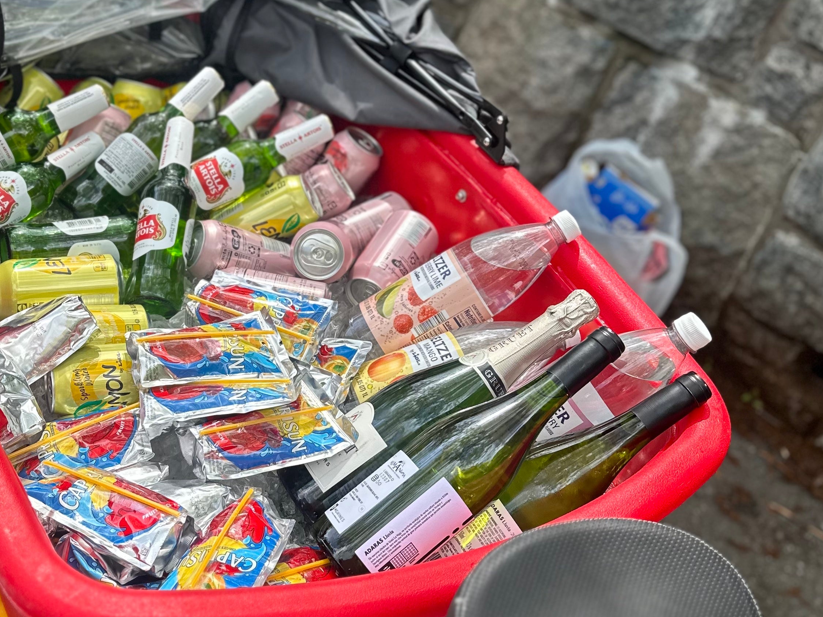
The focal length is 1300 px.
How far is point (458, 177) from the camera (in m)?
1.334
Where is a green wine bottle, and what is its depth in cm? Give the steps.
Position in the image: (434, 399)
Endpoints: (290, 493), (590, 296)
Size in the image = √((590 − 290)² + (493 − 296)²) = 359 px
Real size ≈ 31.6 cm
Depth = focal length × real size ÷ size in the image = 1300 × 31.6 ÷ 359 = 114.4 cm
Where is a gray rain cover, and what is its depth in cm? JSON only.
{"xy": [113, 19], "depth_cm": 139.3}
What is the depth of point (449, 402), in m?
1.145
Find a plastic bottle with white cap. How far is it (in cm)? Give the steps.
Position in the image: (462, 285)
Endpoints: (350, 335), (577, 226)
Size in the image = √((577 − 350)² + (335 − 226)²) = 252 px
Real size ≈ 23.7 cm
Depth = focal length × real size ÷ size in the image = 1300 × 23.7 ÷ 252 = 122.3 cm
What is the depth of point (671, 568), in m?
0.871
